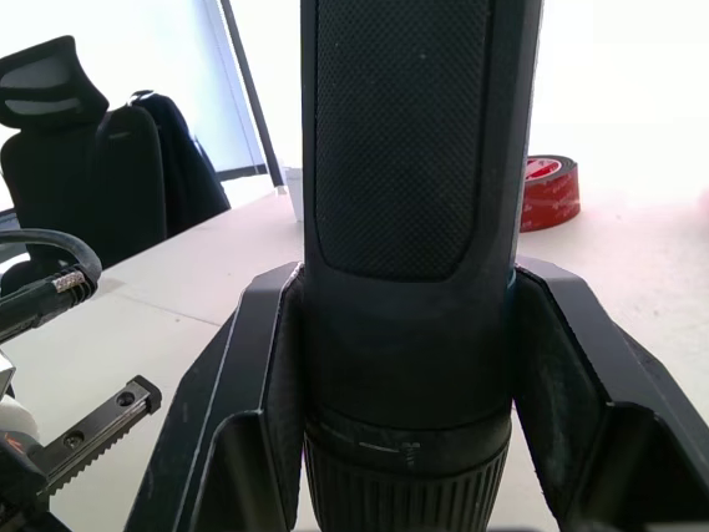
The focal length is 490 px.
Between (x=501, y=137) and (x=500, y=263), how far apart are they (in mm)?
18

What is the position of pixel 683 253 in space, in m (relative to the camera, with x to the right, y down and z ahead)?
(0.264, -0.010, 0.386)

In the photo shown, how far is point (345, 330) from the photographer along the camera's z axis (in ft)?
0.25

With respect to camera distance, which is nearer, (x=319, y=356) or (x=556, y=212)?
(x=319, y=356)

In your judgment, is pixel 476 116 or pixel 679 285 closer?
pixel 476 116

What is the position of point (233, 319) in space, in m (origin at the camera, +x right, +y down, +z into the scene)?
(-0.018, 0.008, 0.073)

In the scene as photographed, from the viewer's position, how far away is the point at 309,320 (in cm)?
7.9

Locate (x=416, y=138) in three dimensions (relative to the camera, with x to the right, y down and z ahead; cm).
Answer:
(0.8, -1.7, 6.4)

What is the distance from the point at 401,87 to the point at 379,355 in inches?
1.51

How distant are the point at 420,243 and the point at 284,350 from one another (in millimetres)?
25

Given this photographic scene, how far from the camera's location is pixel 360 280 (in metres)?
0.07

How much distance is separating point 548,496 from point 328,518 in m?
0.04

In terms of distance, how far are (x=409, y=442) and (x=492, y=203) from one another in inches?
1.54

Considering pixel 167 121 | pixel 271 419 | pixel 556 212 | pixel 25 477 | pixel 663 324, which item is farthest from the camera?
pixel 167 121

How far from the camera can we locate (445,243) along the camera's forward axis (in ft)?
0.22

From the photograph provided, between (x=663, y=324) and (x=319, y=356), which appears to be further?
(x=663, y=324)

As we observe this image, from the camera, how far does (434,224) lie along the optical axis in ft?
0.22

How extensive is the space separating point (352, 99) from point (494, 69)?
0.02 m

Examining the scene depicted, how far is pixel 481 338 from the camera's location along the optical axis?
0.07 m

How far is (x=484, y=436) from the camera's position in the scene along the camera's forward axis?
0.08m

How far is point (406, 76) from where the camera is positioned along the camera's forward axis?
0.206ft

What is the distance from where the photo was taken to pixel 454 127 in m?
0.06

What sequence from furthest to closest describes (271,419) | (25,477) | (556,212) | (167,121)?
1. (167,121)
2. (556,212)
3. (25,477)
4. (271,419)
